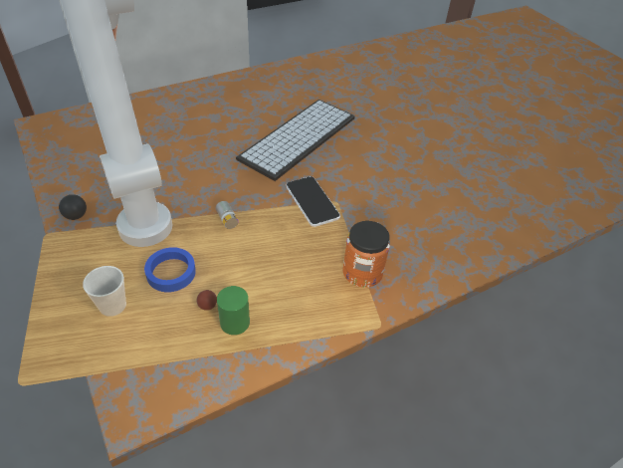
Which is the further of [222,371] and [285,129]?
[285,129]

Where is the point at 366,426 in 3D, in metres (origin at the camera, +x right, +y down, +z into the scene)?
(0.180, 0.628, 1.723)

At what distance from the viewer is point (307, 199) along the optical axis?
4.156ft

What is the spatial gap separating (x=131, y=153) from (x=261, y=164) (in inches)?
15.23

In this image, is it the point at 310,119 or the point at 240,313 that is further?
the point at 310,119

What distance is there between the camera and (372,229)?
41.37 inches

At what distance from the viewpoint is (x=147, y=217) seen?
1.125 metres

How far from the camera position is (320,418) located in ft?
5.692

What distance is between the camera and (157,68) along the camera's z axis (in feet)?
7.129

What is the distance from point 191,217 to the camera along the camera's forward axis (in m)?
1.219

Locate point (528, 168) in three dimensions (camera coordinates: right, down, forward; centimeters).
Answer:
(57.8, -17.3, 140.3)

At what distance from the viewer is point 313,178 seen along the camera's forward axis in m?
1.321

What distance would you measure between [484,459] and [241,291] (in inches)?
44.76

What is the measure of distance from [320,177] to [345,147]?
0.476 feet

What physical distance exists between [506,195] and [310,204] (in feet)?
1.632

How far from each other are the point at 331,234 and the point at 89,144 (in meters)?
0.695

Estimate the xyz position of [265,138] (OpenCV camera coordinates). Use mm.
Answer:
(-124, -255, 1415)

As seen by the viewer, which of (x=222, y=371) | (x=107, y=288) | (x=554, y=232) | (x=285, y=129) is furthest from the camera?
(x=285, y=129)

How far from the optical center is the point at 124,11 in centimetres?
106.2

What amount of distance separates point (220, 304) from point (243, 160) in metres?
0.501

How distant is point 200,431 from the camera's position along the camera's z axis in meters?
1.687

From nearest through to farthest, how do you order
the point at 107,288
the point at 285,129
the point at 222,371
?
the point at 222,371 < the point at 107,288 < the point at 285,129

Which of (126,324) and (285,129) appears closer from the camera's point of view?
(126,324)
